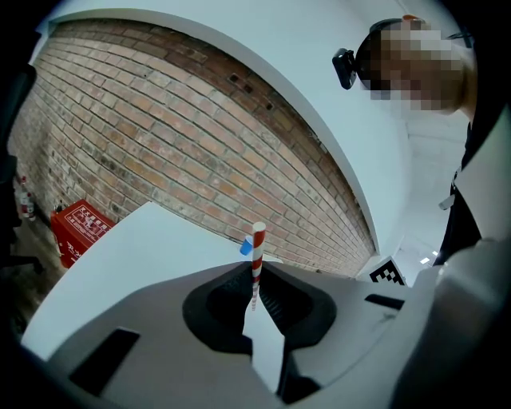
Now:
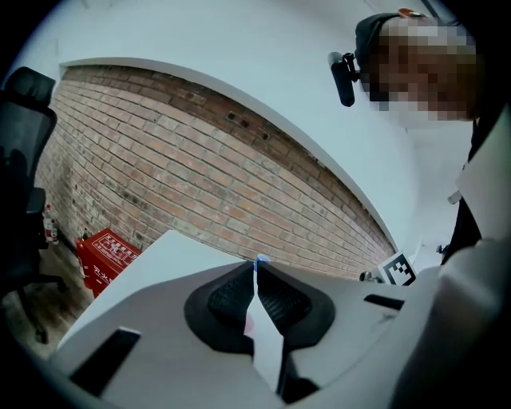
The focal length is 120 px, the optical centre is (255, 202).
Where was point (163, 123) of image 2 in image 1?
[154, 79]
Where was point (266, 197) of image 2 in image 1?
[261, 174]
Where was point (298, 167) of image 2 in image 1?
[299, 147]
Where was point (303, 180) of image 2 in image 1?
[303, 162]
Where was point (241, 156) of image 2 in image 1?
[239, 124]
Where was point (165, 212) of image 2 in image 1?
[145, 180]
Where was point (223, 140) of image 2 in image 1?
[220, 102]
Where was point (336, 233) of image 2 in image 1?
[326, 222]
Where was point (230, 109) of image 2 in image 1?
[234, 71]
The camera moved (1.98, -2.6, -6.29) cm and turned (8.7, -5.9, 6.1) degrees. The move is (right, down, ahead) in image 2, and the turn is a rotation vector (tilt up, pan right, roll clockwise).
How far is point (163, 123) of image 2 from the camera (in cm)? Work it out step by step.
Same point in image 1: (154, 79)
Lens distortion: too large to triangulate
Depth by eye ≈ 45.0 cm
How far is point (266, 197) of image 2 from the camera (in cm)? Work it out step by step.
Same point in image 1: (261, 174)
Lens distortion: small
Without the rotation = (261, 174) rotated by (-8.7, 5.9, -6.1) degrees = (271, 191)
Shift in y = 191 - 197 = -6 px, too small to triangulate
Depth by eye ≈ 63.3 cm
